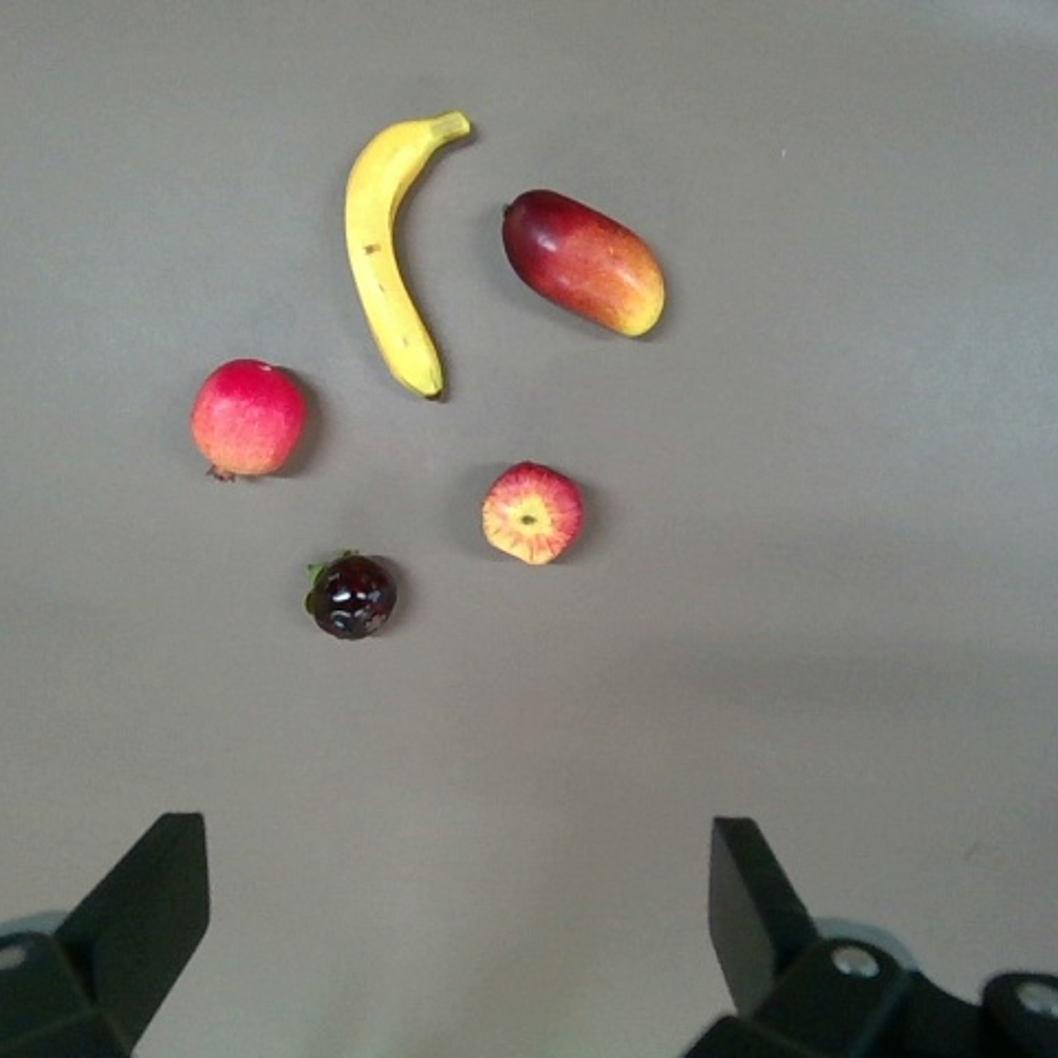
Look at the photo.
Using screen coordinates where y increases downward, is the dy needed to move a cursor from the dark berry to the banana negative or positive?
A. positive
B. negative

B

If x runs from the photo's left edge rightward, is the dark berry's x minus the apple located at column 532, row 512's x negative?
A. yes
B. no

A

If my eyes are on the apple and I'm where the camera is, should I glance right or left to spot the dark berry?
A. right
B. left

B

